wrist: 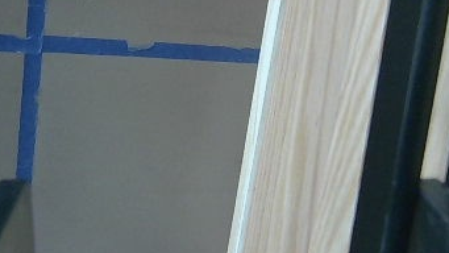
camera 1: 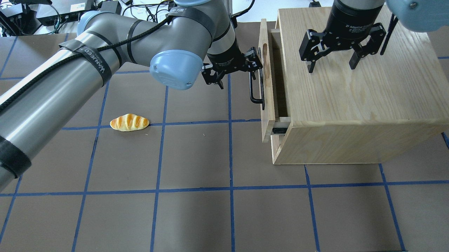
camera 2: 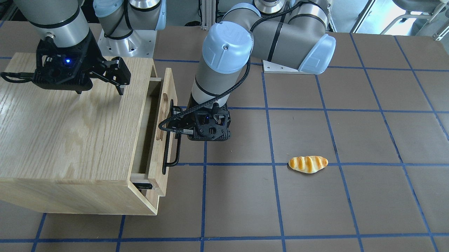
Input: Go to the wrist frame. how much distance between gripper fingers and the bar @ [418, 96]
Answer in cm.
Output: 5.6
